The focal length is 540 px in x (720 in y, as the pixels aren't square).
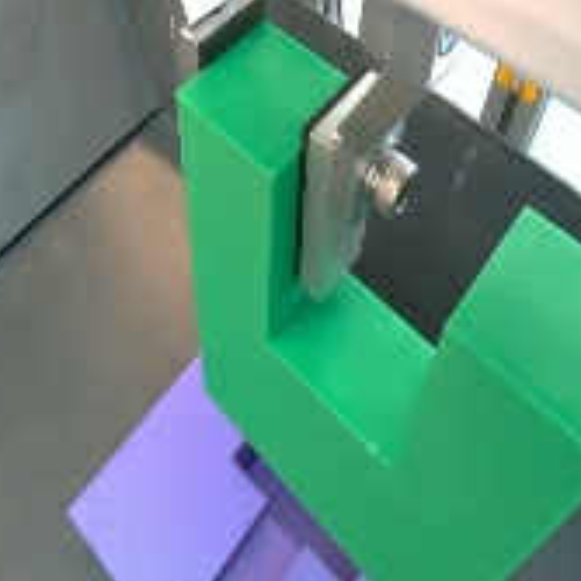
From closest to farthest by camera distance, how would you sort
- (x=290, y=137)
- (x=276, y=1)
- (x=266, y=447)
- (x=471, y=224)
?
(x=290, y=137), (x=266, y=447), (x=471, y=224), (x=276, y=1)

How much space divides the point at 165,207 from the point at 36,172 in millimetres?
131

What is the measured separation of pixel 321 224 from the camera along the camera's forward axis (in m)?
0.126

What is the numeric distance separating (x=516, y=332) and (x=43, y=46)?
556 mm

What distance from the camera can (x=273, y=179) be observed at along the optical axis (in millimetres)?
117

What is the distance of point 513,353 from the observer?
3.85 inches

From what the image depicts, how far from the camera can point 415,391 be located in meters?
0.147

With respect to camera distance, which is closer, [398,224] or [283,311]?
[283,311]

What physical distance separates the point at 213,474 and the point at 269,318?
24.8cm

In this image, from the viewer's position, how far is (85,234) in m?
0.528

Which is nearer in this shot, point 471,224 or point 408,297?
point 471,224

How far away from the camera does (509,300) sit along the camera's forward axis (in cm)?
10.2

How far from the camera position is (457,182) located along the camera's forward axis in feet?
1.404

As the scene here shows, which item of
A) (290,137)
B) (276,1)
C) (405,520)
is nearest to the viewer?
(290,137)

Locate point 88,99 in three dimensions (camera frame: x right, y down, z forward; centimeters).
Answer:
(-21.2, -15.1, 56.2)

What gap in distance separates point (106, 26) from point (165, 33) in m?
0.076

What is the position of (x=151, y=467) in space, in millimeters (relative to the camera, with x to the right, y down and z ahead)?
(-98, 94, 370)

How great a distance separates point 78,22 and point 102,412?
31.3cm

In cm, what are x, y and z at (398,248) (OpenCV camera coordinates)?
(9.4, -2.7, 49.1)

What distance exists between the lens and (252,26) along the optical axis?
0.138 meters

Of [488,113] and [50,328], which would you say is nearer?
[50,328]

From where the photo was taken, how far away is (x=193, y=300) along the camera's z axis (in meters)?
0.501

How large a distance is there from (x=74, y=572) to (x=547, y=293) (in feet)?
1.260
